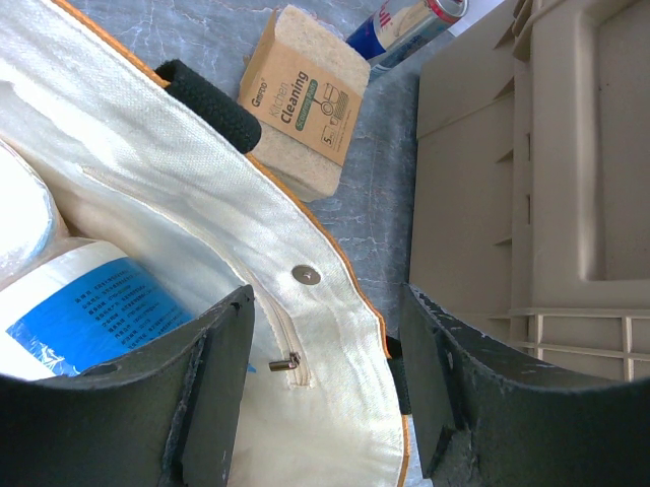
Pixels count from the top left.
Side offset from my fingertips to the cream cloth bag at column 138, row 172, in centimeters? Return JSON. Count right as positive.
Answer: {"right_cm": -6.6}
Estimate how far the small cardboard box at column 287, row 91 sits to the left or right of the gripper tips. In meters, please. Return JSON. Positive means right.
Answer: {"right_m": -0.033}
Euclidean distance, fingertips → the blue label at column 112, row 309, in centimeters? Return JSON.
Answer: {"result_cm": 10.2}
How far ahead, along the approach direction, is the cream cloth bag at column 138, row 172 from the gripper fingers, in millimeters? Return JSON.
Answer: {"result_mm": 29}
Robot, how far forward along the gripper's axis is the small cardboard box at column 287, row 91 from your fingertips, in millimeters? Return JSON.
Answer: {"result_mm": 228}
